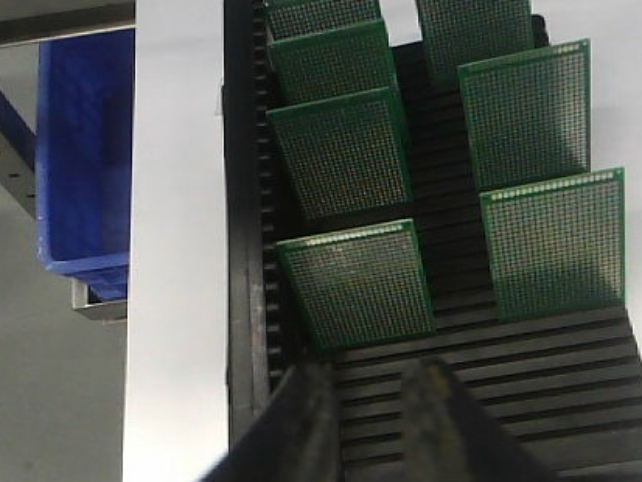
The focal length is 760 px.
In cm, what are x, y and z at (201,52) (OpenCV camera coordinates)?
(-7.8, -12.3, 50.2)

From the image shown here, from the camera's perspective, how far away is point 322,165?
1.253 ft

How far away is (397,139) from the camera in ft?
1.22

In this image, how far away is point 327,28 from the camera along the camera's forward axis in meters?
0.40

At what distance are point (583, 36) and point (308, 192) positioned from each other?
21.1 centimetres

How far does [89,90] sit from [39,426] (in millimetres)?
528

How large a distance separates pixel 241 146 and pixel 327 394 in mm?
252

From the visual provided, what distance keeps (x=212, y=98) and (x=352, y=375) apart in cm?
21.0

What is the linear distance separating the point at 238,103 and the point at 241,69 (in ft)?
0.07

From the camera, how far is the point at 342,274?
33.8cm

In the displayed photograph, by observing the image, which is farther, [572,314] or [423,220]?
[423,220]

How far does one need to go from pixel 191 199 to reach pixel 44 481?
88.2 centimetres

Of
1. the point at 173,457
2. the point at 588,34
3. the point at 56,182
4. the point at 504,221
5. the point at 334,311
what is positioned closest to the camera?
the point at 504,221

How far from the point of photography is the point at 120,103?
112.0 cm

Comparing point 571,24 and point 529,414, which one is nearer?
point 529,414

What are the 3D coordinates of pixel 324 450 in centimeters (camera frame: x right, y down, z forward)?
(0.0, 2.8, 10.2)

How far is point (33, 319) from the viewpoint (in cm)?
131.0

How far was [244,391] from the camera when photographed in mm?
288

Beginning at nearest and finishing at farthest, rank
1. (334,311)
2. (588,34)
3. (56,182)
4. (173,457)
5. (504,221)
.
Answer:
(504,221) → (334,311) → (173,457) → (588,34) → (56,182)

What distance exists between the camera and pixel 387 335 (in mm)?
369

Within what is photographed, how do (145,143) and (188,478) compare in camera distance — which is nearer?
(188,478)

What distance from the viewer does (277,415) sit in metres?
0.10

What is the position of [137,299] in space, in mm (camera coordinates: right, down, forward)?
(-100, 32, 427)
